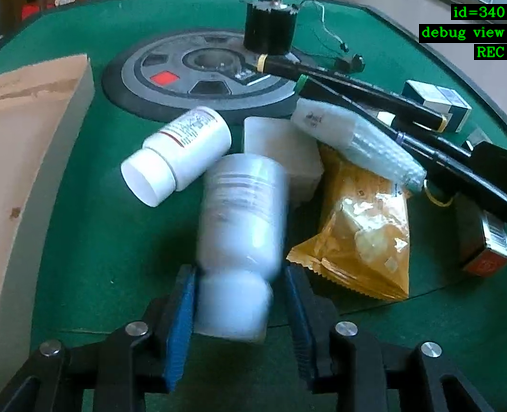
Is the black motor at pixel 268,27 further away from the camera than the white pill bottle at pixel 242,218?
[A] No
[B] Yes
[B] Yes

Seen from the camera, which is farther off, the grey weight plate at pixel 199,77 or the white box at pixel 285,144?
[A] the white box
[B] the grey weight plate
[B] the grey weight plate

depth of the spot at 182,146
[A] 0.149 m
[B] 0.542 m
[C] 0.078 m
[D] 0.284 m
[A] 0.149 m

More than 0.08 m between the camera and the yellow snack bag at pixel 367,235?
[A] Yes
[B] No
[A] Yes

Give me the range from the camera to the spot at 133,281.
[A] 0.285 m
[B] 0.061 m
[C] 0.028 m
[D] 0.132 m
[D] 0.132 m

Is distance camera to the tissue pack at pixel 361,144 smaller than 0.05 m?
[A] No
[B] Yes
[A] No

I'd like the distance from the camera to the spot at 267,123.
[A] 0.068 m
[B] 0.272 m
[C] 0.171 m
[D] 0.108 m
[C] 0.171 m

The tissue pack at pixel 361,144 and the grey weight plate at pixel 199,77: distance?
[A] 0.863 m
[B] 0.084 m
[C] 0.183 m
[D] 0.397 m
[C] 0.183 m

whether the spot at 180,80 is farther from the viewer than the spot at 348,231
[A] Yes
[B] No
[A] Yes

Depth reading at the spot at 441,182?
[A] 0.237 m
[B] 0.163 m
[B] 0.163 m

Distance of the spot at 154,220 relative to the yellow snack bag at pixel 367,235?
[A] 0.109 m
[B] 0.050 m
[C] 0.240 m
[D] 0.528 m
[A] 0.109 m

